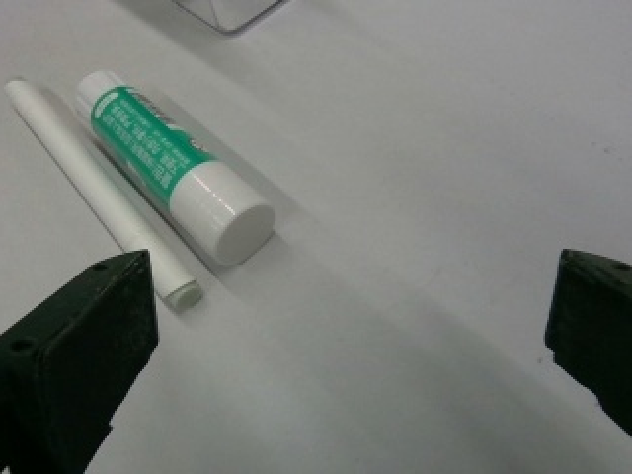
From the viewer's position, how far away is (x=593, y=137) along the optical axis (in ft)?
0.53

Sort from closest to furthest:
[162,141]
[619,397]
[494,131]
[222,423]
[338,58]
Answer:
[619,397], [222,423], [162,141], [494,131], [338,58]

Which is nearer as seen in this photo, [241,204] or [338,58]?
[241,204]

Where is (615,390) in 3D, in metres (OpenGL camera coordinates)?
(0.051, -0.026, -0.074)

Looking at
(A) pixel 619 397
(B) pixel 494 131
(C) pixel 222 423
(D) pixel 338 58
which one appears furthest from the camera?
(D) pixel 338 58

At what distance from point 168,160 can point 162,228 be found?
29 millimetres

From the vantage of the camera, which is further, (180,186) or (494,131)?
(494,131)

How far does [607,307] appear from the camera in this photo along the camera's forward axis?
73mm

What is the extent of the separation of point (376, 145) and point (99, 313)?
0.12 metres

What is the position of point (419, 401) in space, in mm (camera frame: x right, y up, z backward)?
(30, -48, -124)

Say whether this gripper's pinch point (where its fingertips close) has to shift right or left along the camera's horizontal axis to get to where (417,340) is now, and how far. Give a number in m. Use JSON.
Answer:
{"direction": "right", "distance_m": 0.024}

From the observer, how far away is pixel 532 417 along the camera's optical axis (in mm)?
120

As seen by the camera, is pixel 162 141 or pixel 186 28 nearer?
pixel 162 141

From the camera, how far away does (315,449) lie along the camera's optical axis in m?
0.12

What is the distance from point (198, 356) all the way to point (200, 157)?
0.214 feet

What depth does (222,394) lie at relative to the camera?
0.426 ft

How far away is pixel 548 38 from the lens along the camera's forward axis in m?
0.19

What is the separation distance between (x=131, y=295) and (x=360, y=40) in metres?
0.17

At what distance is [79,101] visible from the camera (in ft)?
0.54

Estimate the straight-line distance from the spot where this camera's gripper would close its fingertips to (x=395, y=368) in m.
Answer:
0.04

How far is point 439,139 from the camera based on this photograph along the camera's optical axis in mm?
168

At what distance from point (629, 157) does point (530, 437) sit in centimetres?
10.8

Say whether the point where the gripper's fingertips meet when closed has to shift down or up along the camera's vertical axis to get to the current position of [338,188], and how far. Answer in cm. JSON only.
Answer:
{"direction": "up", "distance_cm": 2.7}

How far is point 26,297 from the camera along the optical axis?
150 mm

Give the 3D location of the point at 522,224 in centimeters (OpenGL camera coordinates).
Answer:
(7.1, 0.4, -14.8)

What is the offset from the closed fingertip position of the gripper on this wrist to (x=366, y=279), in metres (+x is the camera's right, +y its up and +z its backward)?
(0.009, -0.006, -0.031)

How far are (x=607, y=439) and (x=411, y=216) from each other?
3.35 inches
